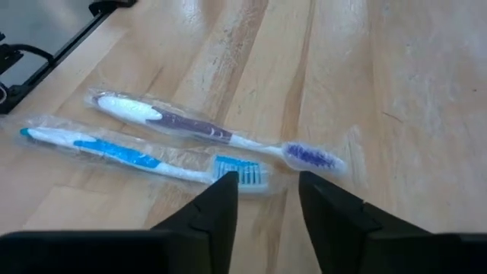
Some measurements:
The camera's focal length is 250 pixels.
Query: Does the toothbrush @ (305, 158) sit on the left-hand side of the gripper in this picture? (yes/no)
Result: No
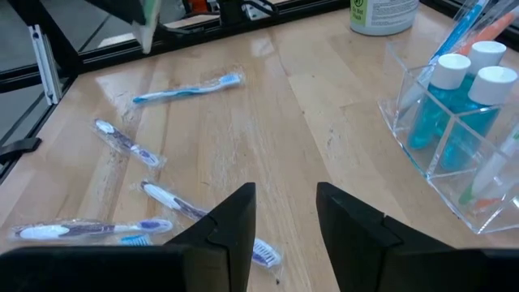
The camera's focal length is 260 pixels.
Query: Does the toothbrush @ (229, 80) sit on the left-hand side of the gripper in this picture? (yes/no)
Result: Yes
